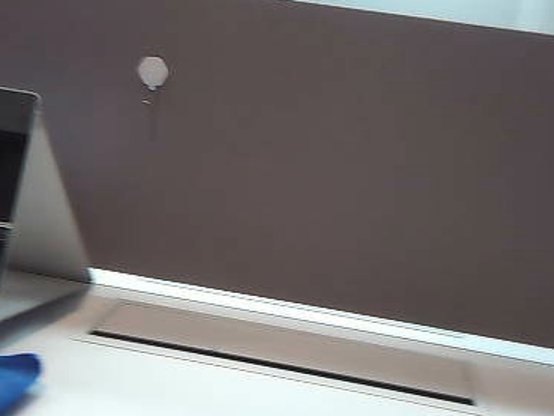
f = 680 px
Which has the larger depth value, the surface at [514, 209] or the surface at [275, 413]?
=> the surface at [514, 209]
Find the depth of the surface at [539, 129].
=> about 0.681 m
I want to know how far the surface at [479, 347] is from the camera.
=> about 0.757 m
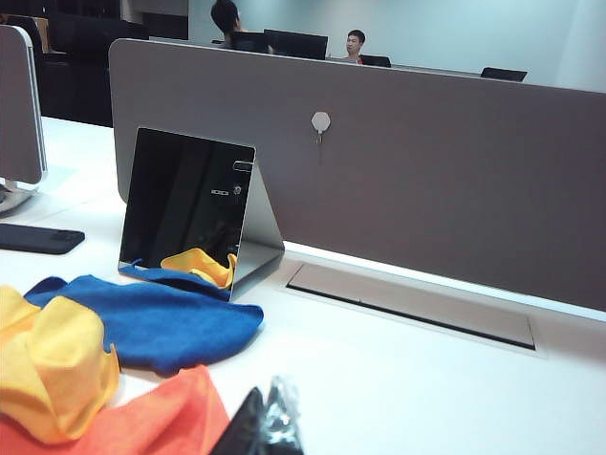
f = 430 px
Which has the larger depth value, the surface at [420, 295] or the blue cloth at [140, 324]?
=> the surface at [420, 295]
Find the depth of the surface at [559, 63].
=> about 3.682 m
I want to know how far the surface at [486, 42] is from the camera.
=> about 3.800 m
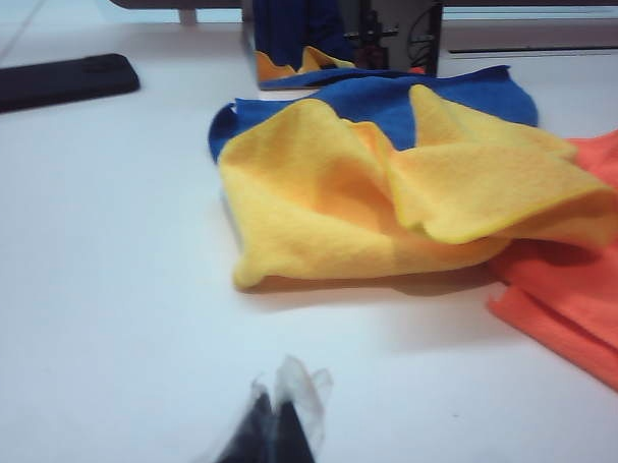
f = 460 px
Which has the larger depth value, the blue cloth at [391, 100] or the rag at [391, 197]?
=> the blue cloth
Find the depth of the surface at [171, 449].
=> about 0.199 m
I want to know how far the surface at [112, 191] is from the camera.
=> about 0.334 m
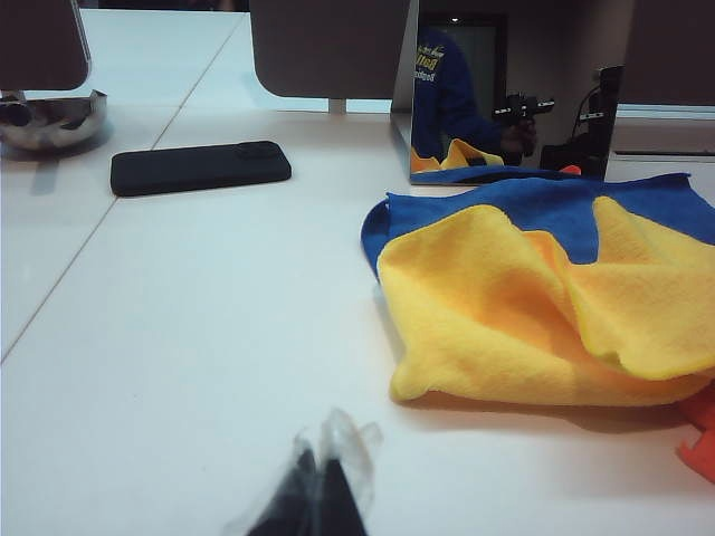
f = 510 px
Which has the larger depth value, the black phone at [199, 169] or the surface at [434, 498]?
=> the black phone at [199, 169]
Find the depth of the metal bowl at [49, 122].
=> about 0.492 m
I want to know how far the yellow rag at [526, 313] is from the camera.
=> about 0.296 m
